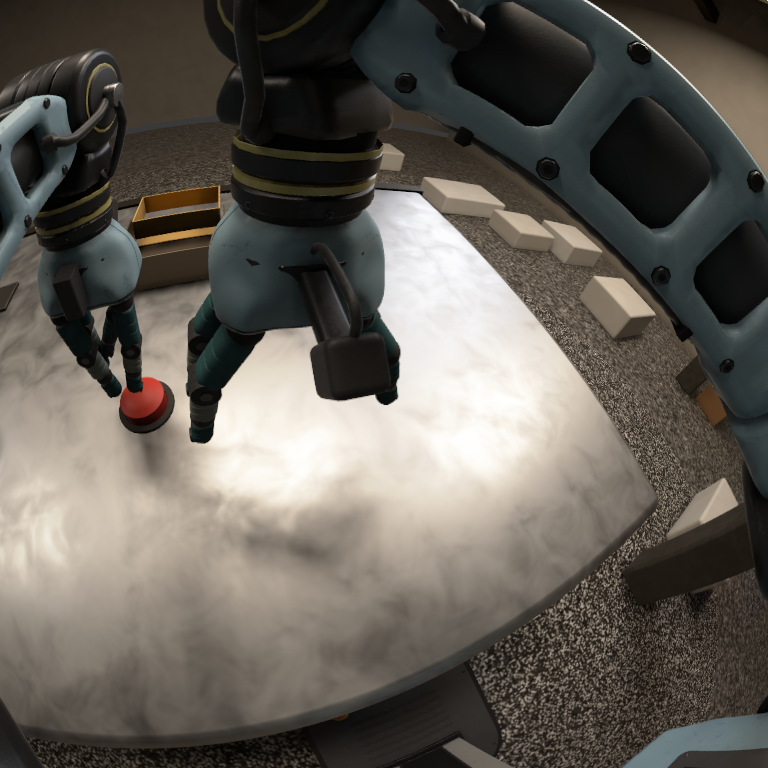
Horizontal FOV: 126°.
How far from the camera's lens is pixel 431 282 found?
1.830ft

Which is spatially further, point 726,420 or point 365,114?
point 726,420

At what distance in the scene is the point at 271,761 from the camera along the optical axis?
52.3 cm

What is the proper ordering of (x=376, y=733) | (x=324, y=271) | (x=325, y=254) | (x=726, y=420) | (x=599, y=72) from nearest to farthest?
(x=599, y=72), (x=325, y=254), (x=324, y=271), (x=376, y=733), (x=726, y=420)

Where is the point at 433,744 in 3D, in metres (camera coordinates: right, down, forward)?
(0.116, 0.843, 0.493)

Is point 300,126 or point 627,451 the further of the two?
point 627,451

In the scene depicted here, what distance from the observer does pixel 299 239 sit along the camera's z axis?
11.8cm

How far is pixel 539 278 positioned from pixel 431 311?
232.6 centimetres

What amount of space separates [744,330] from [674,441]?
2448 mm

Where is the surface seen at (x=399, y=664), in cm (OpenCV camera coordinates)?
(1.3, 23.5, 22.5)

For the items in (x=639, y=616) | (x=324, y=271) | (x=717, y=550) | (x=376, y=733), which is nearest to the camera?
(x=324, y=271)

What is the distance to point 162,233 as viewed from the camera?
1.498 feet

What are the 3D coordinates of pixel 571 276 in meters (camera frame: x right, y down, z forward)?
(1.639, -0.940, 2.641)

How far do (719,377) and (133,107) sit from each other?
271.52 inches

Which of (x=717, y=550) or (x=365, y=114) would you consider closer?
(x=365, y=114)

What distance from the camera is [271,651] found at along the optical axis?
0.694 ft

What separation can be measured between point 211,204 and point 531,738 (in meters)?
1.785

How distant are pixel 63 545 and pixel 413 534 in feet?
1.126

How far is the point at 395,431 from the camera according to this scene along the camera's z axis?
14.51 inches

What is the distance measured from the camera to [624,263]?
7.6cm

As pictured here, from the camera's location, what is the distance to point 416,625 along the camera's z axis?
0.250m

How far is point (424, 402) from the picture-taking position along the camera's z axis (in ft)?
1.316

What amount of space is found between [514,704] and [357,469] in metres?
1.153
